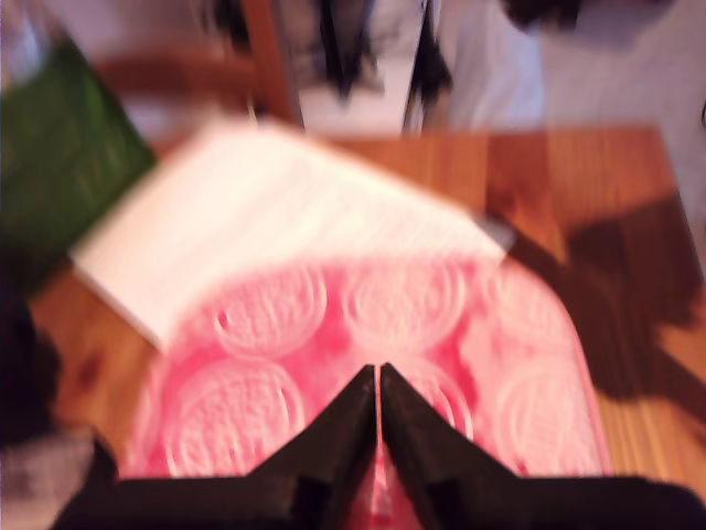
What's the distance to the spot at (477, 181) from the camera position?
approximately 39.5 cm
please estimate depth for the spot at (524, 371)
approximately 19.1 cm
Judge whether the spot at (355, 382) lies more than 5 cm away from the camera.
yes
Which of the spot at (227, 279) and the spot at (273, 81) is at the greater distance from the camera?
the spot at (273, 81)
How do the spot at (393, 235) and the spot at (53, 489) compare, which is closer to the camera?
the spot at (53, 489)
